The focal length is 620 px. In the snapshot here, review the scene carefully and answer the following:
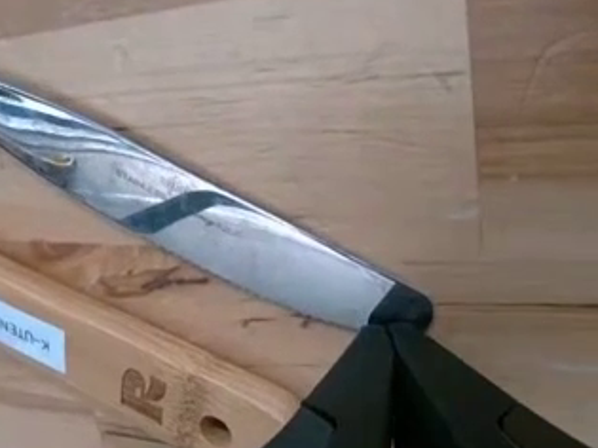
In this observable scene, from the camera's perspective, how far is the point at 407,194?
0.101 meters

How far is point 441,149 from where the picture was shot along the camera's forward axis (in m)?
0.096

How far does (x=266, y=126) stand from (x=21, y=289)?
0.239 ft

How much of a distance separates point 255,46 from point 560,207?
5.6 cm

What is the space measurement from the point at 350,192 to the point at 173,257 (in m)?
0.043

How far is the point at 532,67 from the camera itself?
0.086 m

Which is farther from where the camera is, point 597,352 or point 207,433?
point 207,433

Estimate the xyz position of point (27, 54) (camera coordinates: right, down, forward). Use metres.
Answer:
(-0.054, -0.034, 0.128)

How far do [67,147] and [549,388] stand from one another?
0.335 feet

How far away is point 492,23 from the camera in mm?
87

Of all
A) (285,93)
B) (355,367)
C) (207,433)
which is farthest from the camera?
(207,433)

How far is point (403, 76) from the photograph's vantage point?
3.73 inches

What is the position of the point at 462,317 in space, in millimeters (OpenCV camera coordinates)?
(28, 16, 103)

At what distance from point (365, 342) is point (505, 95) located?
0.042 m

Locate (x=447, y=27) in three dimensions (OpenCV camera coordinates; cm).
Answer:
(2.2, -2.9, 8.9)

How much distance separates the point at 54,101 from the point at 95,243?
31 mm

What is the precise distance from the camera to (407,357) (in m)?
0.087

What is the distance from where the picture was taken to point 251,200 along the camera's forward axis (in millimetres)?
115

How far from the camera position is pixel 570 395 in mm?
99

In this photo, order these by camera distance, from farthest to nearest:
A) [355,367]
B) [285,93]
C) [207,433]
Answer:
[207,433] → [285,93] → [355,367]

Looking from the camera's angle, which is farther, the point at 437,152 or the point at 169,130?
the point at 169,130

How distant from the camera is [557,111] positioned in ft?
0.283

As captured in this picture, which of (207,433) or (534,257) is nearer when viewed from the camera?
(534,257)
